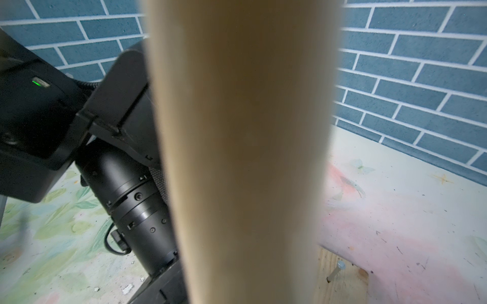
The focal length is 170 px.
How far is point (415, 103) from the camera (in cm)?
38.2
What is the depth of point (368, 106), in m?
0.454
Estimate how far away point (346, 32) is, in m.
0.426
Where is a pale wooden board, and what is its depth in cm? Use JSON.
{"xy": [345, 290], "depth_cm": 18.9}
